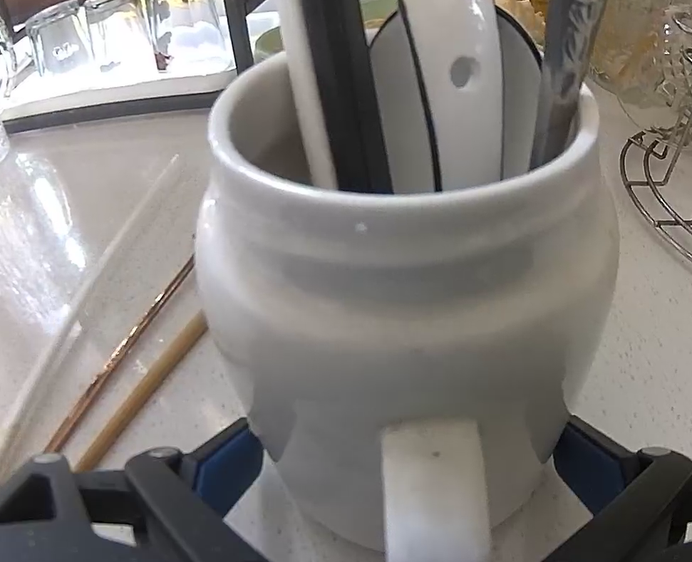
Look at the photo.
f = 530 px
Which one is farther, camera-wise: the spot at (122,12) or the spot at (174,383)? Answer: The spot at (122,12).
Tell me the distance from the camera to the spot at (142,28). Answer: 345 millimetres.
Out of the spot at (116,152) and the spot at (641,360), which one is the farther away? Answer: The spot at (116,152).
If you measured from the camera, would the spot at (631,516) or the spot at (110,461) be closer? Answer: The spot at (631,516).
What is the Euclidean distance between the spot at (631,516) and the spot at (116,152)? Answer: 392 millimetres.
